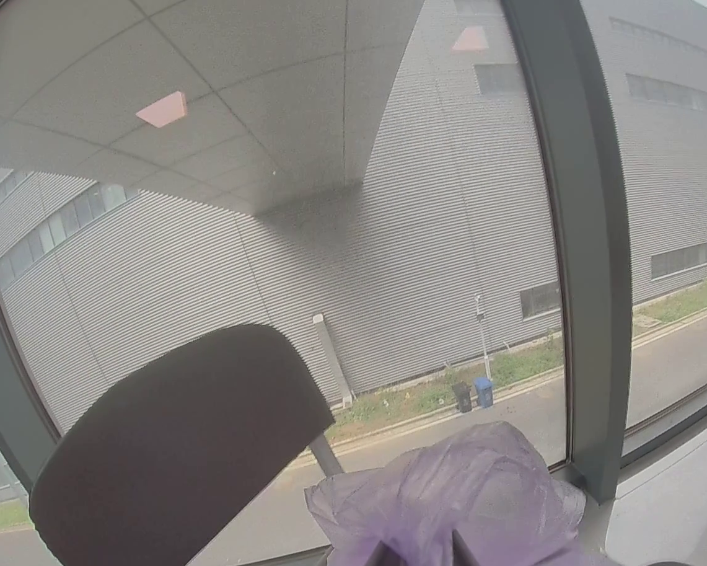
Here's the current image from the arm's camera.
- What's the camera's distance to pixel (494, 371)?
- roughly 28.5 inches
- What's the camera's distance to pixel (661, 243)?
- roughly 26.6 inches
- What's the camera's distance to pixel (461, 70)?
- roughly 24.8 inches
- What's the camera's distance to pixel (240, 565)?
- roughly 30.2 inches
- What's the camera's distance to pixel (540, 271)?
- roughly 27.2 inches
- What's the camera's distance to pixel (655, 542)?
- roughly 15.9 inches
